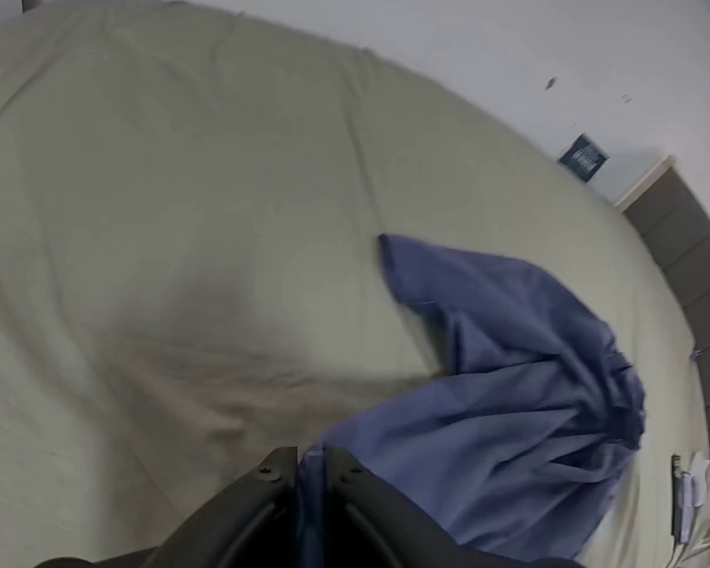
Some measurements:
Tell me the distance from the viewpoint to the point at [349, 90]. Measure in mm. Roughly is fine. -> 494 millimetres
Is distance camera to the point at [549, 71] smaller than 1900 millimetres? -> Yes
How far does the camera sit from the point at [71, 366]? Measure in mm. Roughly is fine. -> 145 millimetres
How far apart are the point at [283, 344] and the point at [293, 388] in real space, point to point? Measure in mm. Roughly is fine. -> 31 millimetres
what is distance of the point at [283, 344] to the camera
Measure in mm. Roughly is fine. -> 215 millimetres
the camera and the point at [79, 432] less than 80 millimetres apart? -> No
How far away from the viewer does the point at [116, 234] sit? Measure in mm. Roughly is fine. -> 201 millimetres
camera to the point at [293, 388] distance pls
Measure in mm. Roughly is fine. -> 202 millimetres
